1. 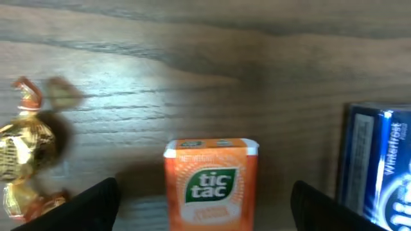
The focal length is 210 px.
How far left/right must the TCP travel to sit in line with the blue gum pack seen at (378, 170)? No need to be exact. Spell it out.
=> seventy-two millimetres to the right
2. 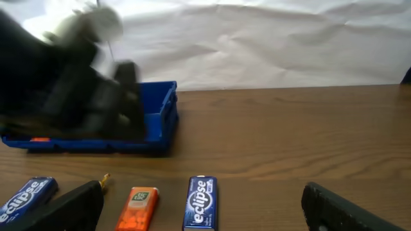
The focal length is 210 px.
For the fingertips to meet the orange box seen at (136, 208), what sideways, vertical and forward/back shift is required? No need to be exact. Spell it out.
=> eighty-eight millimetres to the left, one hundred fifty-three millimetres down and one hundred three millimetres forward
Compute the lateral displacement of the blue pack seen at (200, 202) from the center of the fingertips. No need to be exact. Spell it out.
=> seven millimetres to the left
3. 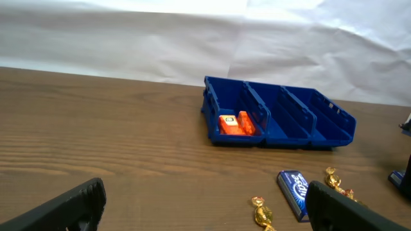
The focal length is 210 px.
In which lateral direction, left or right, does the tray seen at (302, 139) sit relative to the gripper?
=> right
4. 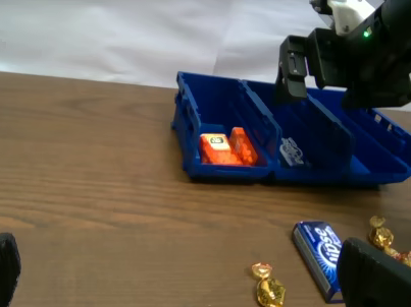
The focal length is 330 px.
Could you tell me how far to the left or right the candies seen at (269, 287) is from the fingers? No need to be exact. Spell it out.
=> seventy-five millimetres to the right
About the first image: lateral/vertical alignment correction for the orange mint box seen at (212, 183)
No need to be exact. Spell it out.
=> five millimetres to the right and thirteen millimetres up
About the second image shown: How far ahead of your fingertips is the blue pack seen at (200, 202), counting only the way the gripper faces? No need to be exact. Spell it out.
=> one hundred six millimetres
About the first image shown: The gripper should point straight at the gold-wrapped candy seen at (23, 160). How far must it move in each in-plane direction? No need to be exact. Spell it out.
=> seventy millimetres to the left and twenty-three millimetres up
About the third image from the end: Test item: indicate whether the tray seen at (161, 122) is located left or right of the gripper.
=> left
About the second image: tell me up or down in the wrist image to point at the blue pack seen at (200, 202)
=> down
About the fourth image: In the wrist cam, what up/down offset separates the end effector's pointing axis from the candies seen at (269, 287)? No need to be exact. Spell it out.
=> one hundred sixty-six millimetres down
